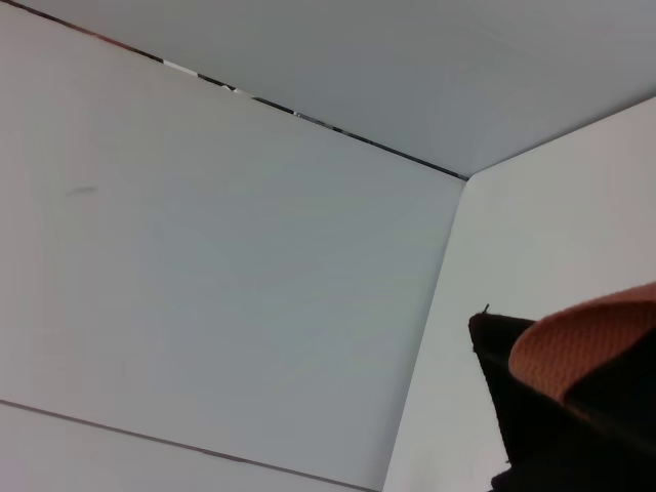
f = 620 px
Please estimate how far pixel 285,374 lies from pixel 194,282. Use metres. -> Around 0.154m, point to point.
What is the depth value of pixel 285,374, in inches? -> Somewhere near 29.2in.
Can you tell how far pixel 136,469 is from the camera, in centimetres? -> It's roughly 69.3cm from the lens.
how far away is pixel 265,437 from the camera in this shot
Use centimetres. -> The camera is 73.0cm from pixel 265,437.
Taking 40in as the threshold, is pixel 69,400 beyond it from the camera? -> No.
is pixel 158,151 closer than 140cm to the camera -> Yes.
